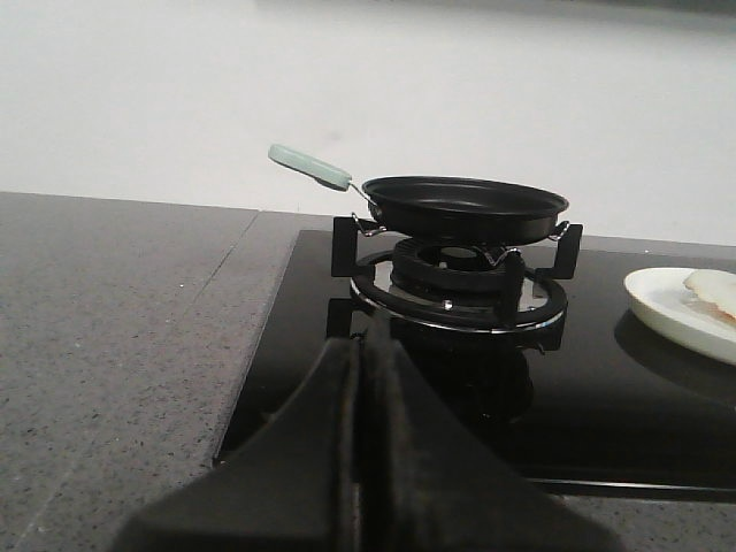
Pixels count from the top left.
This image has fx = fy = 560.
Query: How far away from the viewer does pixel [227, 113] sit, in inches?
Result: 27.2 in
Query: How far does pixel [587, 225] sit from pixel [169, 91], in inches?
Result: 22.0 in
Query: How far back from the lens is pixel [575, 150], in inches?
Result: 28.4 in
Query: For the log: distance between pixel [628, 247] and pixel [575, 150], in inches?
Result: 5.5 in
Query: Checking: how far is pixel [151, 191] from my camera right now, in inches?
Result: 28.4 in
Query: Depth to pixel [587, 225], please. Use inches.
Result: 29.7 in
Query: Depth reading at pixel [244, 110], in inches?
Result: 27.2 in
